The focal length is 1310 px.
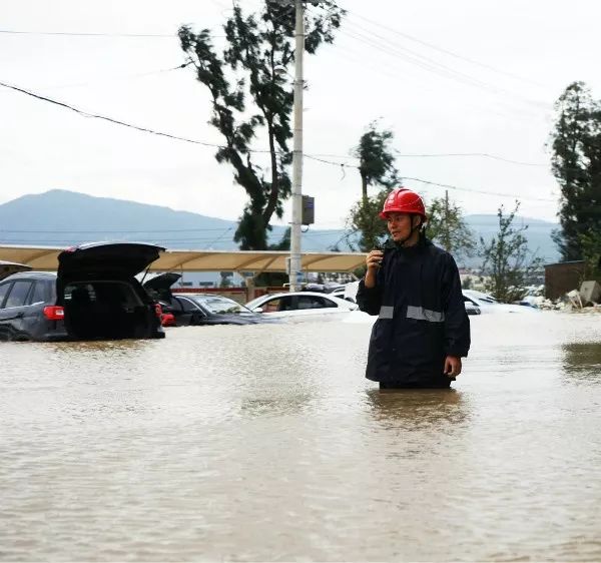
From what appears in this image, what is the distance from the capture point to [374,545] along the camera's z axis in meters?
4.80

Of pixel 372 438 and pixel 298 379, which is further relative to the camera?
pixel 298 379

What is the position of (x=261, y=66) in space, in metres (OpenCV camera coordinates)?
(-1.75, -9.73, 59.41)

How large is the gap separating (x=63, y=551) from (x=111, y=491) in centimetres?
117

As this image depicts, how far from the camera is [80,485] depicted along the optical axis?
614cm

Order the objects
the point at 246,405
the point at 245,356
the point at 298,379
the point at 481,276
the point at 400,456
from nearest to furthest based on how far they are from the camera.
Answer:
the point at 400,456 < the point at 246,405 < the point at 298,379 < the point at 245,356 < the point at 481,276

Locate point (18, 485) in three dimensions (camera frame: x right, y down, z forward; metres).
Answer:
(-1.33, 0.96, 6.18)

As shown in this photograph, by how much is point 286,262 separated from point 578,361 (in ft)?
68.6

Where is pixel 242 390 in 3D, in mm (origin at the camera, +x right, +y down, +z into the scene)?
(-502, 947, 11422)

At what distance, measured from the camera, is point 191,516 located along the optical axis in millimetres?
5348

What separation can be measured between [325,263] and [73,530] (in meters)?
50.5

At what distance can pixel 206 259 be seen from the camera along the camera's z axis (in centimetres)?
4612

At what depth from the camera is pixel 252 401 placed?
10281mm

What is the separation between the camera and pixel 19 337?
18.1m

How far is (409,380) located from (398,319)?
46 cm

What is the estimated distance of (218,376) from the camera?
13102 mm

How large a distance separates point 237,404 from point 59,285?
846 cm

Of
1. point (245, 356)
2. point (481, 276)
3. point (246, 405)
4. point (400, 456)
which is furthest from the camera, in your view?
point (481, 276)

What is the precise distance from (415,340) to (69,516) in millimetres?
4357

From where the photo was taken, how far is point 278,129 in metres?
59.3

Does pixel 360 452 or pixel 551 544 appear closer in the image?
pixel 551 544

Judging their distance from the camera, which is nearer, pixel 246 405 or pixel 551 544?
pixel 551 544

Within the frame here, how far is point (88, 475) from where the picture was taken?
21.2ft
